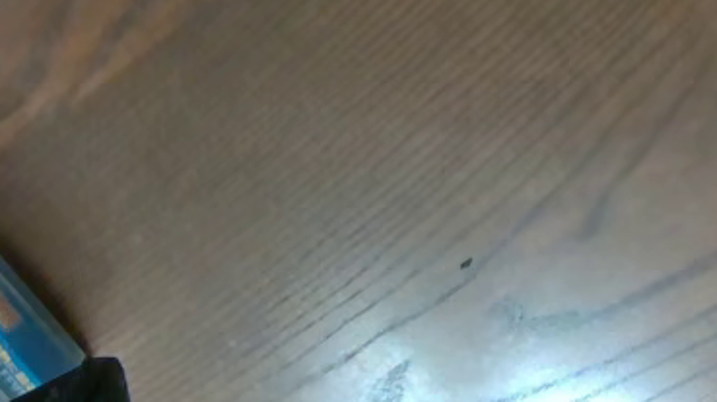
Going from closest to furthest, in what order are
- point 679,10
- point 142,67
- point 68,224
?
point 679,10 → point 142,67 → point 68,224

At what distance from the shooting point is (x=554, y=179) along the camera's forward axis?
27.0 centimetres

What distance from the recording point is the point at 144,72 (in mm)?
283

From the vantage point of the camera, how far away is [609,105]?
0.852ft

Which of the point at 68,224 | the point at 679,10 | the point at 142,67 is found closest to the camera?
the point at 679,10

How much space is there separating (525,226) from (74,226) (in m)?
0.203

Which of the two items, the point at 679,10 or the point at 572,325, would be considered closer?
the point at 679,10

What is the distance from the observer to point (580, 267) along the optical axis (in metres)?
0.276

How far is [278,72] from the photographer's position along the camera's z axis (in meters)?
0.275

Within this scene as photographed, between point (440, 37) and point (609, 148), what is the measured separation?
8.8 centimetres

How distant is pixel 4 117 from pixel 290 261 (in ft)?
0.456

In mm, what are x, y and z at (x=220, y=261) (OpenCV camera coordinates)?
(-61, 27, 297)

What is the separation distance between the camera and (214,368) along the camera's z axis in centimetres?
30.9

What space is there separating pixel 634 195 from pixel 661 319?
0.200 feet

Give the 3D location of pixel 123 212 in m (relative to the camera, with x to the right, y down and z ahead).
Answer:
(-0.104, 0.005, 0.298)

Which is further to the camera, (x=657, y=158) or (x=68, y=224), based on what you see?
(x=68, y=224)

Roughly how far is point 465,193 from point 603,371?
0.354 ft

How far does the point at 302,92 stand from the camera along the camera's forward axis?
0.276 meters

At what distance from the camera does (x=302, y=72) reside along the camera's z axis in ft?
0.898

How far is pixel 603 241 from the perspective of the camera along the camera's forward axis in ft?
0.894

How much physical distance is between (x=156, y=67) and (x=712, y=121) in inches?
9.50

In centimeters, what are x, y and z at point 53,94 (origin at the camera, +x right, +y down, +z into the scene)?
(-13.1, -4.7, 29.0)

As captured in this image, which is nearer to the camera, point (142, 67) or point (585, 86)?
point (585, 86)
